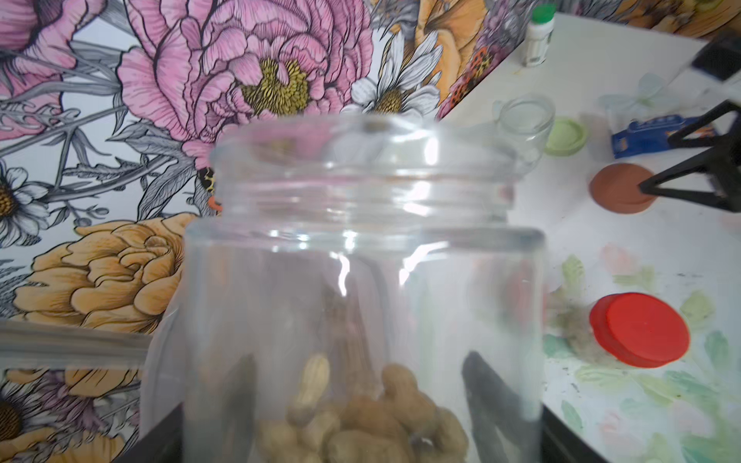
| fingertip plane to the jar @ (x=629, y=332) | 132 mm |
| distance, fingertips to the wallpaper @ (x=129, y=81) | 378 mm |
| the jar @ (x=629, y=332) lateral displacement | Right 280 mm |
